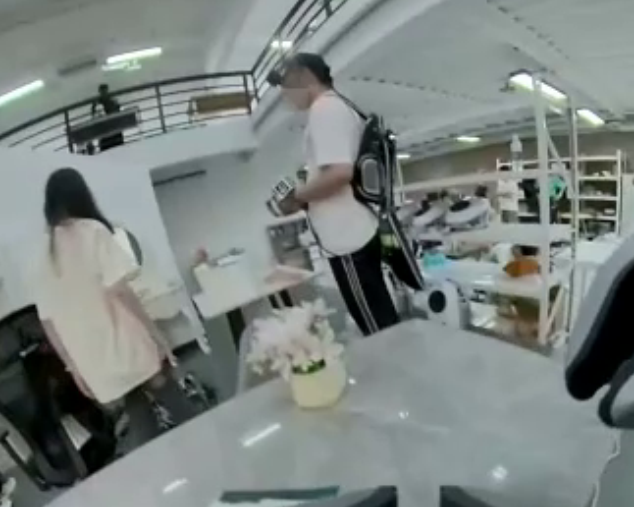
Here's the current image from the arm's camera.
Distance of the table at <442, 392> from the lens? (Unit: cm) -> 46.5 cm
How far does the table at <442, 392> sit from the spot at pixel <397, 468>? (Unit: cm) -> 18.8 cm
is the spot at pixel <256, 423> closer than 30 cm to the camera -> no
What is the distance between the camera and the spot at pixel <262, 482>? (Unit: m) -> 0.391 m
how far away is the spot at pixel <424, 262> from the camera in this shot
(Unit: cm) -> 303.4 cm
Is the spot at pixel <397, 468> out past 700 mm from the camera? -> no
